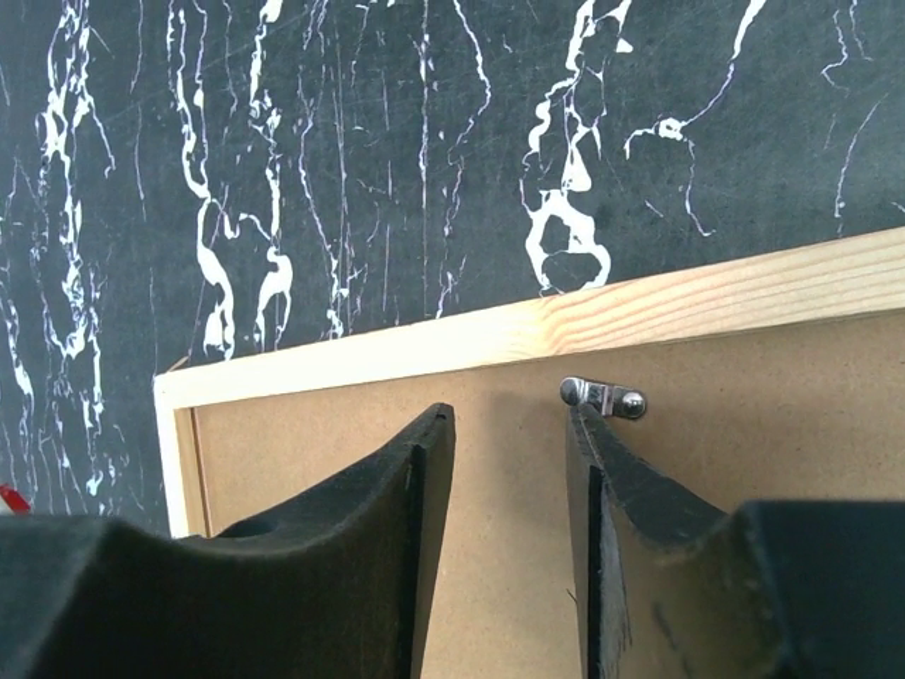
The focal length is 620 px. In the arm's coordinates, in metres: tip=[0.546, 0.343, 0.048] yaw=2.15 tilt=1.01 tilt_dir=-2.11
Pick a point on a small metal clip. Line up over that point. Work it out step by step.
Small metal clip: pixel (618, 402)
Where the gripper would land: (541, 411)
Gap right in the image ≈ 0.024 m
Gap up in the image ≈ 0.004 m
Image right, in the arm's axes = (cos(yaw), sin(yaw)) = (cos(2.15), sin(2.15)) = (-0.547, 0.837)
Image up, in the arm's axes = (-sin(yaw), cos(yaw)) = (-0.837, -0.547)
Move = gap right × image right + gap up × image up = 0.024 × (-0.547, 0.837) + 0.004 × (-0.837, -0.547) = (-0.016, 0.018) m
Goal = tip + move = (0.546, 0.343) + (-0.016, 0.018) = (0.530, 0.361) m
Length of the move = √((-0.016)² + 0.018²) = 0.024 m
Lined up before the move (within 0.02 m)? 0.024 ≥ 0.02, so no
